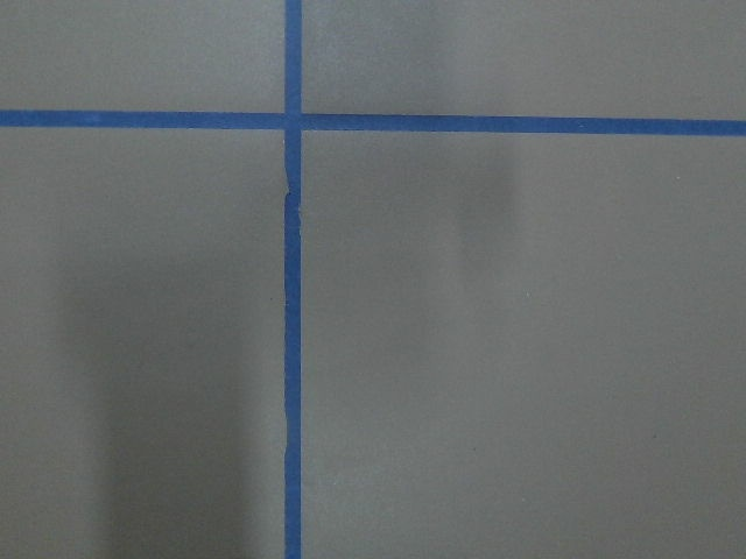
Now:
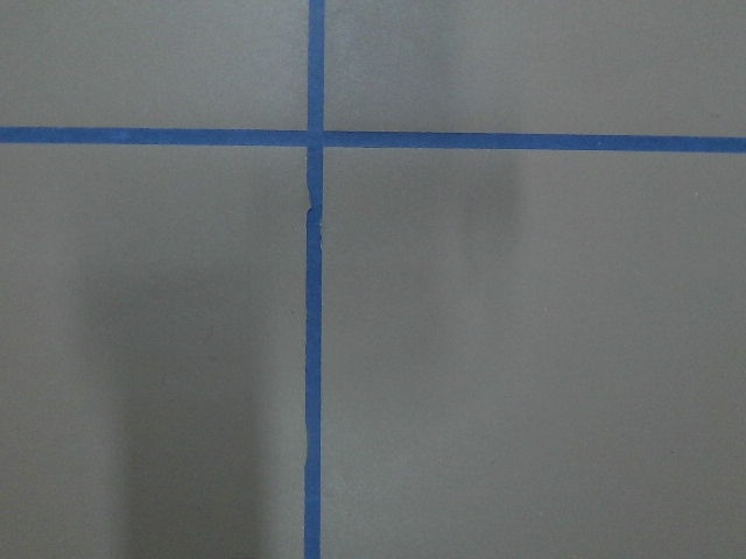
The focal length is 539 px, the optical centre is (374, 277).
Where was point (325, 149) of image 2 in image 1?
[304, 132]
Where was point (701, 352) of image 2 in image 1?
[685, 337]
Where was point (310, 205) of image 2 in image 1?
[288, 190]
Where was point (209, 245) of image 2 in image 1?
[185, 231]
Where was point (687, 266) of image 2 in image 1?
[671, 250]
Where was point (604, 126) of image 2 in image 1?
[587, 108]
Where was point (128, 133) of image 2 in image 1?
[101, 116]
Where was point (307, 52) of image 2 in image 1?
[284, 33]
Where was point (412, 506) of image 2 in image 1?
[394, 494]
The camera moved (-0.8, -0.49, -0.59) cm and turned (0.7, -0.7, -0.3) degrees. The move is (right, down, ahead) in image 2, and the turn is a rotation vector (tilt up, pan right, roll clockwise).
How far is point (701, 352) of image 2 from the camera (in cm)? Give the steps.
Match in image 1: (685, 337)
Lens distortion: small
Corrected for the turn = (685, 337) rotated by (-0.7, 0.7, 0.3) degrees = (694, 346)
Disparity in x = 694 - 701 = -7 px, too small to triangulate
Estimated depth: about 35.4 cm
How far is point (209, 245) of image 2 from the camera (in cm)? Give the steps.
Match in image 1: (185, 231)
Lens distortion: small
Corrected for the turn = (185, 231) rotated by (-0.7, 0.7, 0.3) degrees = (193, 237)
Disparity in x = 193 - 209 = -16 px
Pixels from centre = 193 - 374 = -181 px
Depth = (focal length * move right - pixels from centre * move ahead) / disparity = (539 * (-0.8) - (-181) * (-0.59)) / (-16) = (-431.2 - 106.79) / (-16) = -537.99 / (-16) = 33.6 cm
